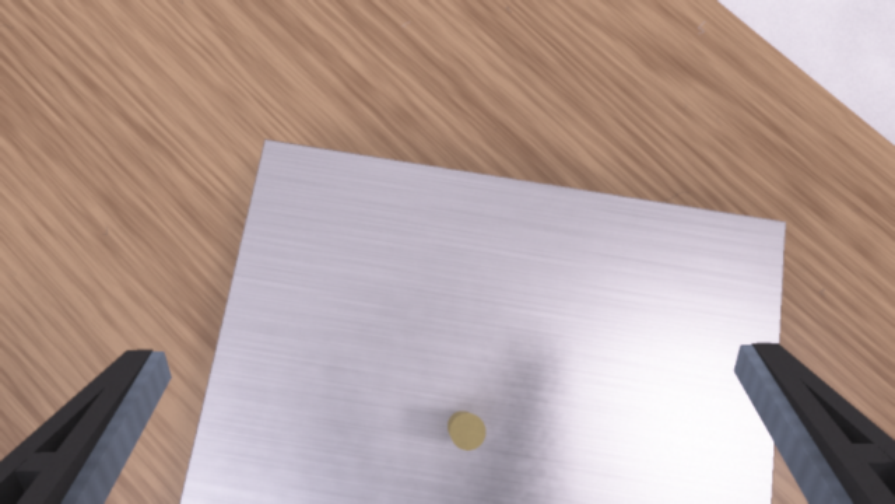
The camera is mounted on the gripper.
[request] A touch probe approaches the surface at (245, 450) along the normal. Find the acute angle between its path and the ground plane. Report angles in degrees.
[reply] 90°
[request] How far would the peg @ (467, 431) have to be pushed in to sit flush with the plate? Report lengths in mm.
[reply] 24 mm
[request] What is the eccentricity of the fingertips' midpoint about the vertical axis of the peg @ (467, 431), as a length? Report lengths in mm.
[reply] 12 mm
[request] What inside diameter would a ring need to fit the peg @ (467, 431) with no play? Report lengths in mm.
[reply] 7 mm
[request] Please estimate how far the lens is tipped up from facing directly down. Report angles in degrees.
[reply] 12°
